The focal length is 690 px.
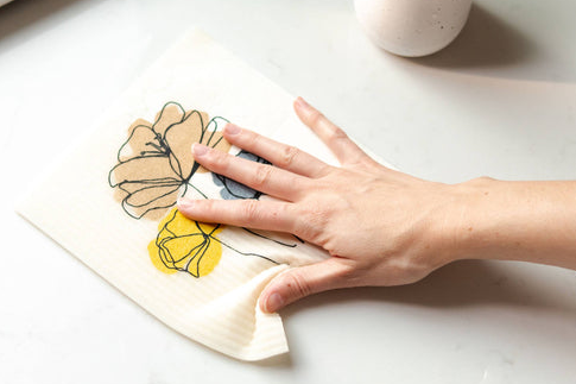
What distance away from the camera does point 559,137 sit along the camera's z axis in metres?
0.67

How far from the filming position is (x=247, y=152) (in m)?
0.64

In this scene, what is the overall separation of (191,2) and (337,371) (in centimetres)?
39

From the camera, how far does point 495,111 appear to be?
68 centimetres

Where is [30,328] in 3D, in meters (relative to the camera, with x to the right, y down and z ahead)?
(-0.22, 0.11, 0.58)

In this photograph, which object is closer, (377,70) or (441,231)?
(441,231)

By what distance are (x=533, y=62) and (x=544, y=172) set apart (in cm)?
12

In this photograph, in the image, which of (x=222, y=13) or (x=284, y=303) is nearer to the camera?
(x=284, y=303)

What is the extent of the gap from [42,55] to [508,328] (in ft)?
1.66

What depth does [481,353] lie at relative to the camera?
0.59 meters

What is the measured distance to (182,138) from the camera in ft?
2.11

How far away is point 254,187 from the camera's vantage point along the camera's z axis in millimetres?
619

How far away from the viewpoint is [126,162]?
627mm

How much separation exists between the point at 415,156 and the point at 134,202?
0.26 metres

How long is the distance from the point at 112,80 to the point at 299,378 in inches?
13.0

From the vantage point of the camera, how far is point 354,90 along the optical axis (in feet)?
2.22

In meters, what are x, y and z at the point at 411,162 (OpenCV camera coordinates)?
(0.12, -0.03, 0.65)

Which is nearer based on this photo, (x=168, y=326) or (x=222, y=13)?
(x=168, y=326)

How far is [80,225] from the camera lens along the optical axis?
60 cm

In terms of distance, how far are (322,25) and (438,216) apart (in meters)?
0.24

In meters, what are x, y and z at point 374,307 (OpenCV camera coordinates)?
(0.07, 0.10, 0.60)
